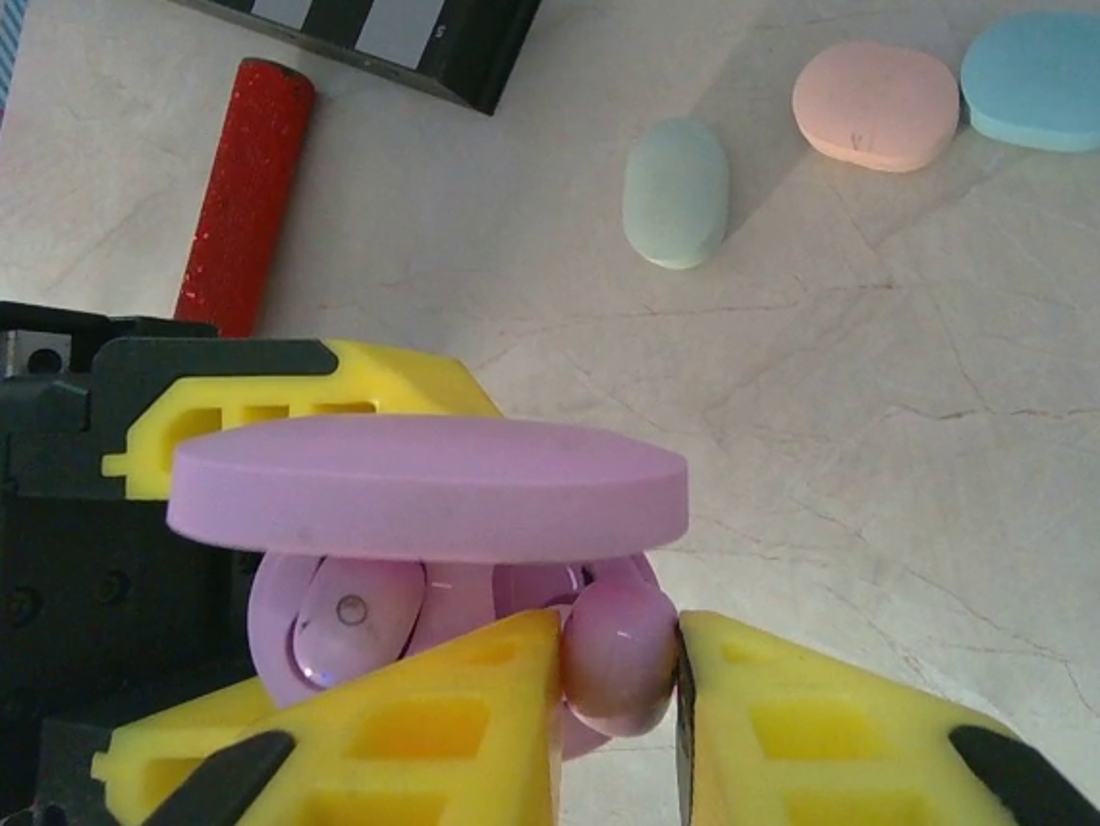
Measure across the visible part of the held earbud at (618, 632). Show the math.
Real span ≈ 1.9 cm
Edge pixels: (615, 574), (625, 736)
Span in the image = √((625 − 615)² + (736 − 574)²) = 162 px
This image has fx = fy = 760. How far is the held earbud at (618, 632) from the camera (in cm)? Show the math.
Distance = focal length × real span / span in the image = 760 × 1.9 / 162 = 8.9 cm
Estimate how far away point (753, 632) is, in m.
0.083
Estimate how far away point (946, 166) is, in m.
0.285
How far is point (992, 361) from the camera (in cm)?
27.2
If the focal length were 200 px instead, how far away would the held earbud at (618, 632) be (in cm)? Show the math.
Distance = focal length × real span / span in the image = 200 × 1.9 / 162 = 2.3 cm
